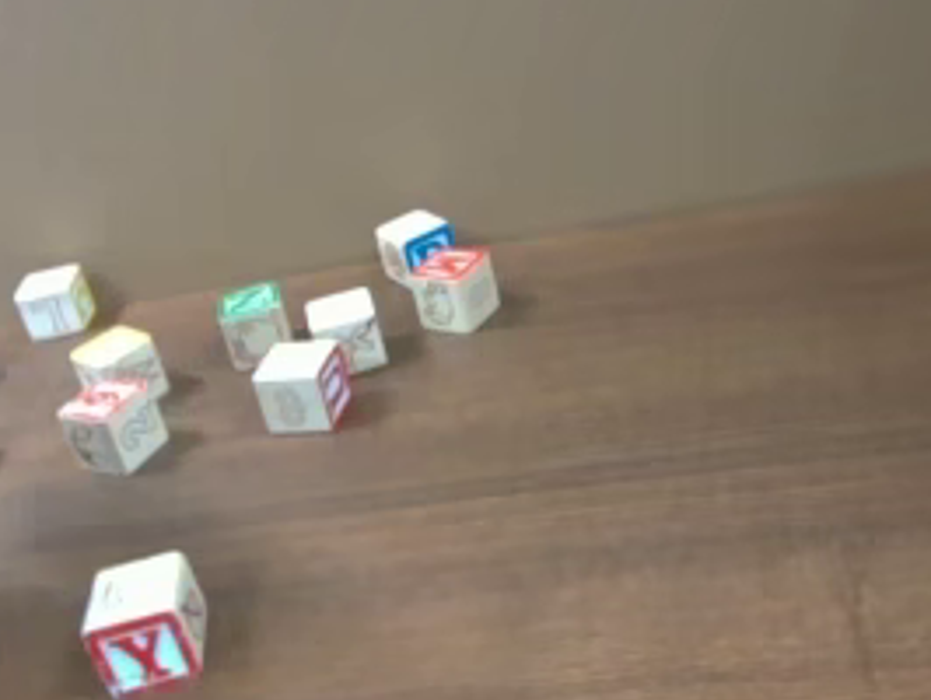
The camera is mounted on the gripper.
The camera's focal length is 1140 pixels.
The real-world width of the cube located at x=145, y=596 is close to 38 mm.
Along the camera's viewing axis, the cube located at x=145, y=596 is 370 mm out.
